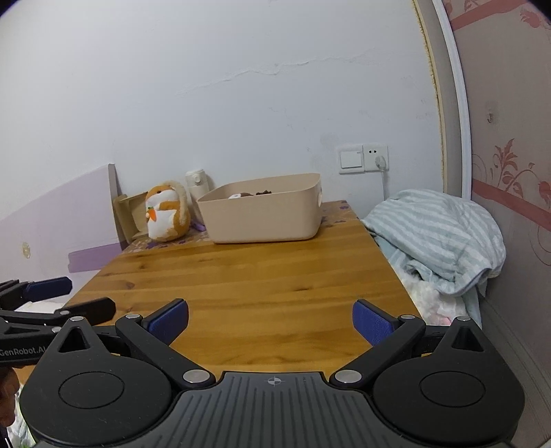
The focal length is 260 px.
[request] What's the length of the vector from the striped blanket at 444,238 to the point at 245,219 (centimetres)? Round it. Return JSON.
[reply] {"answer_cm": 44}
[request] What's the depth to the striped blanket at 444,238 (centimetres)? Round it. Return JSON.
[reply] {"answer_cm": 44}
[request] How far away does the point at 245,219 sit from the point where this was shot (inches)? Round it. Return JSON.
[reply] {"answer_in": 23}
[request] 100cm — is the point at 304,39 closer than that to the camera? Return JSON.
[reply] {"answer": true}
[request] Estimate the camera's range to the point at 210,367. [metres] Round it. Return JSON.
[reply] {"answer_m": 0.28}
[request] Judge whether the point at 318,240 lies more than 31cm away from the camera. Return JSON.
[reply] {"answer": true}
